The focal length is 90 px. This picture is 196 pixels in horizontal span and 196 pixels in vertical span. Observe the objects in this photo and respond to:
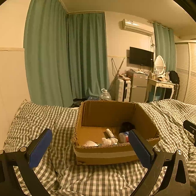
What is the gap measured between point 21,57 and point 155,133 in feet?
3.083

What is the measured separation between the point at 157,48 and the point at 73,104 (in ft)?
9.271

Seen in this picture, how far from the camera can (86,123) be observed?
1.460ft

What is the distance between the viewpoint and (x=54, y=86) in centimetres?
130.0

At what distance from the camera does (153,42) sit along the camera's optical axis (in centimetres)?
194.9

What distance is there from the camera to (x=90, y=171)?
23.2cm

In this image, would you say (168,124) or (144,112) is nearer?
(144,112)

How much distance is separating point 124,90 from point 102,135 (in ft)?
5.505

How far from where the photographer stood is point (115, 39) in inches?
76.37

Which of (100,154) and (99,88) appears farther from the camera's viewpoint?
(99,88)

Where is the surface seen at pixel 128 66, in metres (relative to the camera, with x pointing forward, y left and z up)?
(2.175, -0.792, 0.812)

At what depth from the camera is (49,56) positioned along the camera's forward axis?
41.68 inches

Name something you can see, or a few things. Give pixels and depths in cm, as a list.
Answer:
- open cardboard box (114, 154): 21.8 cm
- white plush toy (109, 141): 32.6 cm
- wall-mounted television (141, 56): 205.4 cm

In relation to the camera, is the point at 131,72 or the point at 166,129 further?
the point at 131,72

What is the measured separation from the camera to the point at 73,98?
2310 millimetres

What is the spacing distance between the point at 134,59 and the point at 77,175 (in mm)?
2443

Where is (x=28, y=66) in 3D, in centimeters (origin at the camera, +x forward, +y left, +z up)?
(68.5, 67.1, 32.8)

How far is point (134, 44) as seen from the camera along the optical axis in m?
1.985
